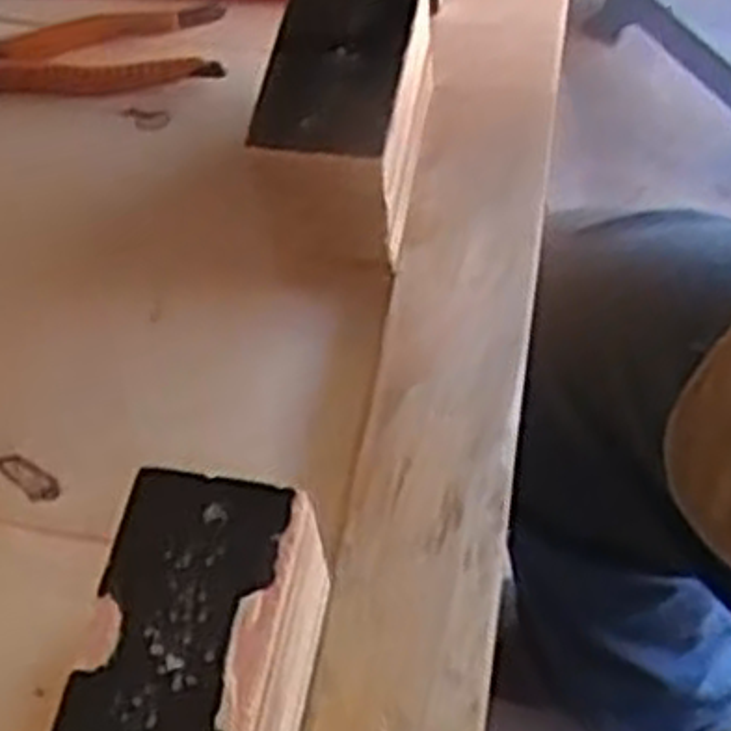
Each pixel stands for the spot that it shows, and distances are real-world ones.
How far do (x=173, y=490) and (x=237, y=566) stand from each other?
0.04 metres

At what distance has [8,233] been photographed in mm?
621

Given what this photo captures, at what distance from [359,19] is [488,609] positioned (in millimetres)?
256

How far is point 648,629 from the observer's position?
2.897ft

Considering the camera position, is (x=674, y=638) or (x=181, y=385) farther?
(x=674, y=638)

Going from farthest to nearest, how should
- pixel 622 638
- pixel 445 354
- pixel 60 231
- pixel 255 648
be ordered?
pixel 622 638
pixel 60 231
pixel 445 354
pixel 255 648

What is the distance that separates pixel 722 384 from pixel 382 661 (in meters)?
0.23

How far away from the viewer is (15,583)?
526mm

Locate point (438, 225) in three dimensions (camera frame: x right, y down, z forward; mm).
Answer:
(33, -64, 597)

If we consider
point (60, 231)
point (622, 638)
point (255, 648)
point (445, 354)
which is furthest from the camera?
point (622, 638)

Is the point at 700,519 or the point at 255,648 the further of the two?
the point at 700,519

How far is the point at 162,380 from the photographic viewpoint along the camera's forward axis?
58.3 cm

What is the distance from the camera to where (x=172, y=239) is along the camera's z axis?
0.62m

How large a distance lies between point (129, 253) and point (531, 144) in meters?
0.20

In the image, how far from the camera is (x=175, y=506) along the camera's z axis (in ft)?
1.45

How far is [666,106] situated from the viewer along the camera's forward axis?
1.48 m

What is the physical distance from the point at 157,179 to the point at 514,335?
0.20 metres

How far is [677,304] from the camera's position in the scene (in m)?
0.67

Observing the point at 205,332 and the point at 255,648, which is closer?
the point at 255,648

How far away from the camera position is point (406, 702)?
471mm

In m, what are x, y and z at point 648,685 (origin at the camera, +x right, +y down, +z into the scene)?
(0.197, 0.222, 0.944)

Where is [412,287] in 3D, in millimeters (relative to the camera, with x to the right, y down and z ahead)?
(20, -35, 581)

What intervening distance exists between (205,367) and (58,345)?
6.8 centimetres
